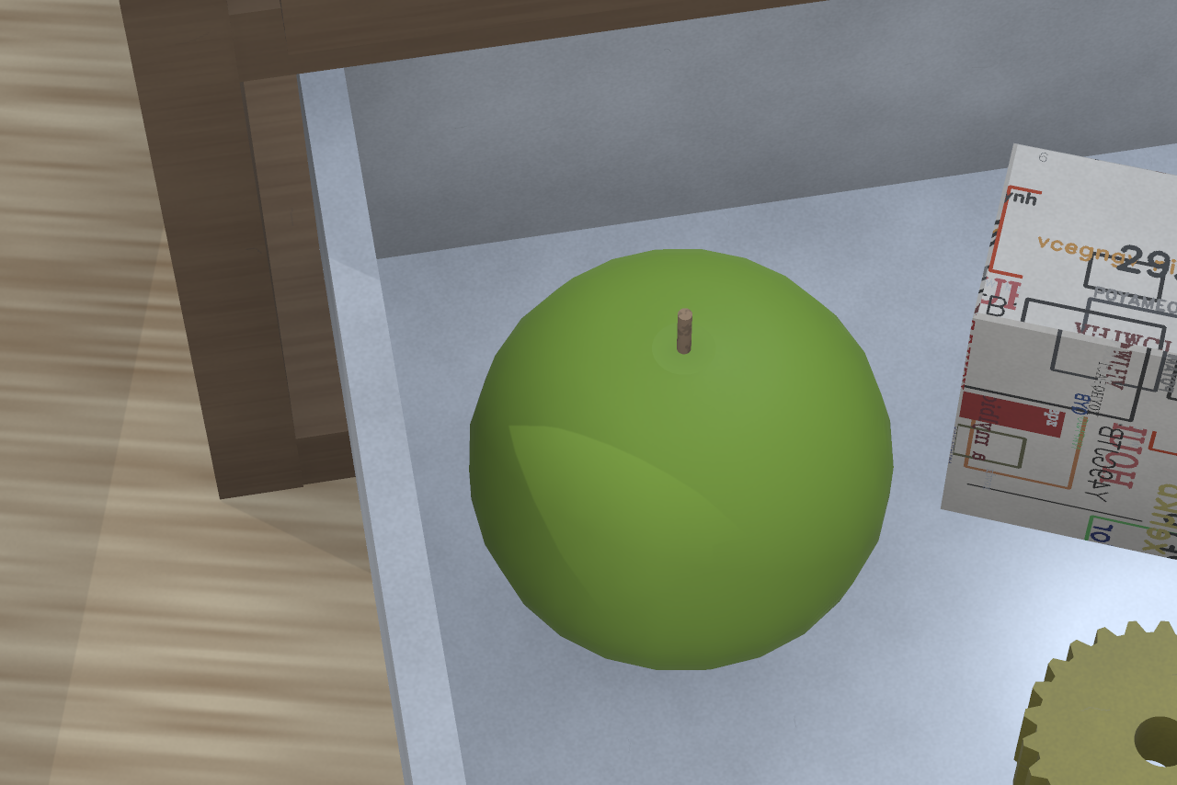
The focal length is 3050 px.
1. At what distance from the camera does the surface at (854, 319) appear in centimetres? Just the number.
61.8
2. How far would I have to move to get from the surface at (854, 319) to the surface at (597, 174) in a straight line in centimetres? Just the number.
6.0
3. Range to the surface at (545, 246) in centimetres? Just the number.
62.9
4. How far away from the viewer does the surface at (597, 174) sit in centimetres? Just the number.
61.7
